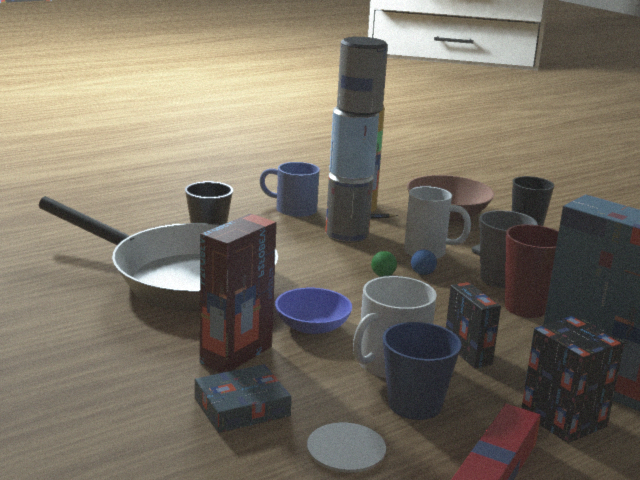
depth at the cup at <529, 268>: 1.30 meters
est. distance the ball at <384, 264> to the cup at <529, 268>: 0.23 meters
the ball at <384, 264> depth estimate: 1.42 meters
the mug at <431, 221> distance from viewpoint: 1.49 meters
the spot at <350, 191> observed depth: 1.52 meters
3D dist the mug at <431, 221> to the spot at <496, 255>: 0.13 meters
